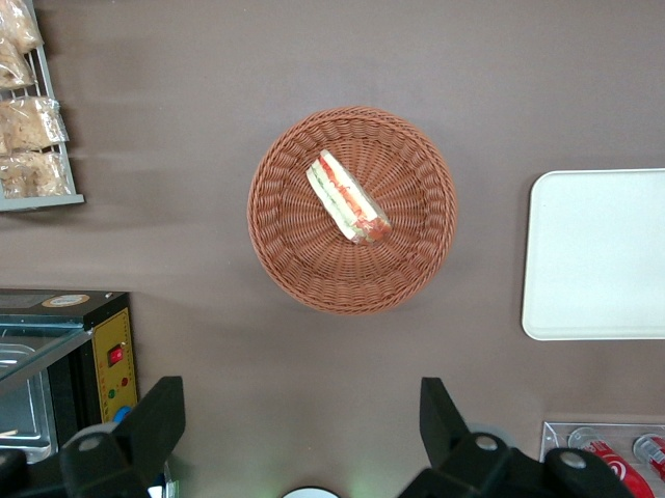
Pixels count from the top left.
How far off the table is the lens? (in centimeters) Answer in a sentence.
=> The camera is at 62.2 cm.
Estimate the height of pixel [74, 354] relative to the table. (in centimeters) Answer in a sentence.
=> Its height is 13.5 cm.
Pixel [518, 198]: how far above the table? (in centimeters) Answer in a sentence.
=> It's 0.0 cm up.
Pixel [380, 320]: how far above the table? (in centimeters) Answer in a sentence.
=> Its height is 0.0 cm.
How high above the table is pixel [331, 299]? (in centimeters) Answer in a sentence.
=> Its height is 4.2 cm.
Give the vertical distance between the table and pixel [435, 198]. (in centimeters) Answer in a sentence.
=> Its height is 3.9 cm.
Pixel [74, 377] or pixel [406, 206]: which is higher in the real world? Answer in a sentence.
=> It's pixel [74, 377].
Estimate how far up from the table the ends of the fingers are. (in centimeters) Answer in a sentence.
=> The drop is 47.3 cm.
